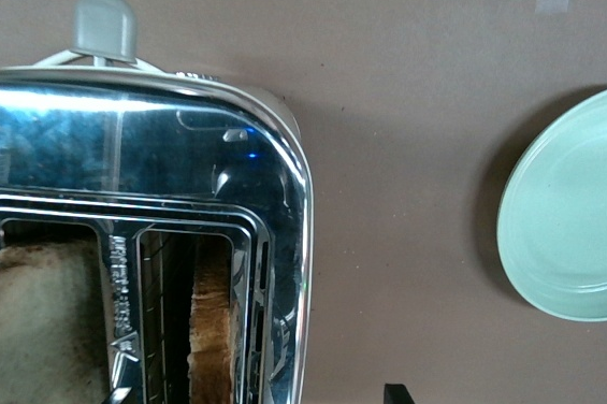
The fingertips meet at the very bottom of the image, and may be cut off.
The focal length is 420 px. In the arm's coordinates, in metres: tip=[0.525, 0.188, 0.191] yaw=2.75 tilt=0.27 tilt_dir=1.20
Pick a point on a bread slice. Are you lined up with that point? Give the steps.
Bread slice: pixel (211, 361)
Going straight down, the gripper lands at: (264, 367)
Gap right in the picture ≈ -0.020 m
Gap up in the picture ≈ 0.014 m
Picture right, in the arm's axes = (cos(yaw), sin(yaw)) = (cos(2.75), sin(2.75)) = (-0.924, 0.382)
Picture up, in the arm's axes = (-sin(yaw), cos(yaw)) = (-0.382, -0.924)
Move = gap right · picture right + gap up · picture up = -0.020 · (-0.924, 0.382) + 0.014 · (-0.382, -0.924) = (0.013, -0.021) m
Goal = tip + move = (0.525, 0.188) + (0.013, -0.021) = (0.538, 0.167) m
Length of the move = √(0.013² + (-0.021)²) = 0.025 m
Lined up (within 0.02 m)? 0.025 ≥ 0.02, so no
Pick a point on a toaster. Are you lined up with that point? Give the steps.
Toaster: pixel (119, 152)
Going straight down, the gripper lands at: (264, 367)
Gap right in the picture ≈ -0.047 m
Gap up in the picture ≈ 0.094 m
Picture right, in the arm's axes = (cos(yaw), sin(yaw)) = (cos(2.75), sin(2.75)) = (-0.924, 0.382)
Picture up, in the arm's axes = (-sin(yaw), cos(yaw)) = (-0.382, -0.924)
Move = gap right · picture right + gap up · picture up = -0.047 · (-0.924, 0.382) + 0.094 · (-0.382, -0.924) = (0.008, -0.105) m
Goal = tip + move = (0.525, 0.188) + (0.008, -0.105) = (0.533, 0.083) m
Length of the move = √(0.008² + (-0.105)²) = 0.105 m
Lined up (within 0.02 m)? 0.105 ≥ 0.02, so no
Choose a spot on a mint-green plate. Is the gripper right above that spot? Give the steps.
Mint-green plate: pixel (563, 214)
Going straight down, the gripper lands at: (264, 367)
Gap right in the picture ≈ 0.240 m
Gap up in the picture ≈ 0.010 m
Picture right, in the arm's axes = (cos(yaw), sin(yaw)) = (cos(2.75), sin(2.75)) = (-0.924, 0.382)
Picture up, in the arm's axes = (-sin(yaw), cos(yaw)) = (-0.382, -0.924)
Move = gap right · picture right + gap up · picture up = 0.240 · (-0.924, 0.382) + 0.010 · (-0.382, -0.924) = (-0.226, 0.082) m
Goal = tip + move = (0.525, 0.188) + (-0.226, 0.082) = (0.299, 0.270) m
Length of the move = √((-0.226)² + 0.082²) = 0.240 m
Lined up (within 0.02 m)? 0.240 ≥ 0.02, so no
